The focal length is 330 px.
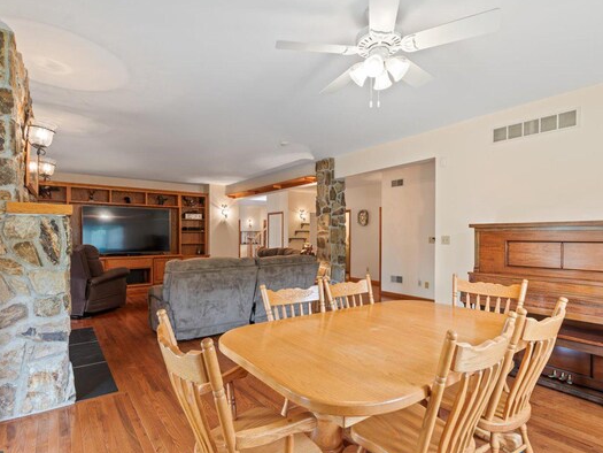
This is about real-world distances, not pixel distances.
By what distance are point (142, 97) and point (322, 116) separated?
1.82m

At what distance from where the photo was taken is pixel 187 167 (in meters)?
6.33

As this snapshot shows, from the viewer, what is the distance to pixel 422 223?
5956mm

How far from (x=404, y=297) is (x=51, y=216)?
5.55 metres

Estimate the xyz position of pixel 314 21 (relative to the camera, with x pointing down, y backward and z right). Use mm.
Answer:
(-1242, -2055, 73)

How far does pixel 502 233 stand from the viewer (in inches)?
120

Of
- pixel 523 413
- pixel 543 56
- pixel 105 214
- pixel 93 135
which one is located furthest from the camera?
pixel 105 214

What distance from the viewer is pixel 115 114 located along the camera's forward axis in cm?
358

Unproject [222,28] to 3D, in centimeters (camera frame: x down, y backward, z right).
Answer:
(-124, -211, -50)

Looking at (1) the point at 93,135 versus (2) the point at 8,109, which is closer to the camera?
(2) the point at 8,109

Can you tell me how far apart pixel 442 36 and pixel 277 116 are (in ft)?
7.12

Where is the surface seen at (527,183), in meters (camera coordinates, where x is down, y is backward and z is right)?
(-0.43, -3.42, 2.25)

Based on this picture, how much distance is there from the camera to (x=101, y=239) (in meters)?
6.82

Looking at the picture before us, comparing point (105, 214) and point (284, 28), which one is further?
point (105, 214)

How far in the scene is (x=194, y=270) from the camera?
12.1 feet

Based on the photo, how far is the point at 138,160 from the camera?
576 cm

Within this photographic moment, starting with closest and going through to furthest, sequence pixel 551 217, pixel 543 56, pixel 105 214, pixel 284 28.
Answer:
pixel 284 28, pixel 543 56, pixel 551 217, pixel 105 214

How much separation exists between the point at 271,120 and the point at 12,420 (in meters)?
3.37

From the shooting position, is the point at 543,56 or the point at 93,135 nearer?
the point at 543,56

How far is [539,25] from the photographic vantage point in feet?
7.05

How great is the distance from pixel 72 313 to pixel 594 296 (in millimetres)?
5803

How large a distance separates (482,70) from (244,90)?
197cm

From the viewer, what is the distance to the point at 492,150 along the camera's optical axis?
3680mm
